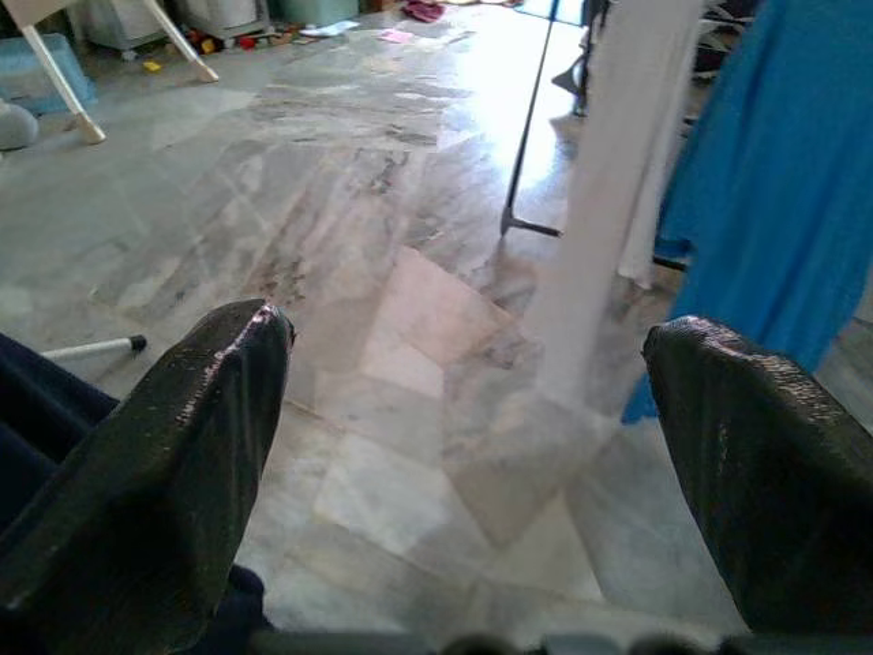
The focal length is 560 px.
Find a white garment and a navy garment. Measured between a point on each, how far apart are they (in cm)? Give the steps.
White garment: pixel (629, 143), depth ≈ 61.8 cm
Navy garment: pixel (768, 204), depth ≈ 60.2 cm
Difference across the image ≈ 16.1 cm
Depth difference = 61.8 − 60.2 = 1.6 cm
Straight-line distance = √(difference across the image² + depth difference²) = √(16.1² + 1.6²) = 16.2 cm
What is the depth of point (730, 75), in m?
0.512
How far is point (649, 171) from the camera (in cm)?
62.2
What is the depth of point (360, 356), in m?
1.056
